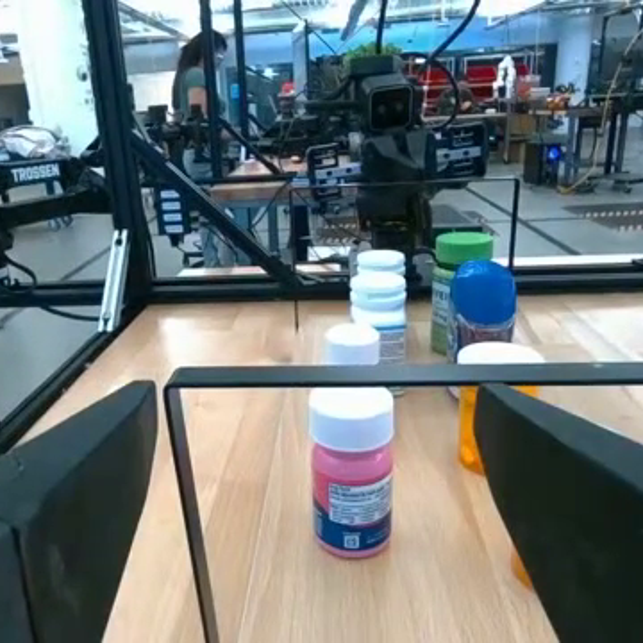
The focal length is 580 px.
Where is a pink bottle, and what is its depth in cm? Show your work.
Position in the image: (354, 474)
Edges: (311, 472), (392, 472)
Span in pixels = 392 - 311 = 81 px
Real span ~ 3.8 cm
Distance = focal length * real span / span in pixels = 580 * 3.8 / 81 = 27.2 cm
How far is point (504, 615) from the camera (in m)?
0.247
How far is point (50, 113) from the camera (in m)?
3.886
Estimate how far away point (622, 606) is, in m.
0.070
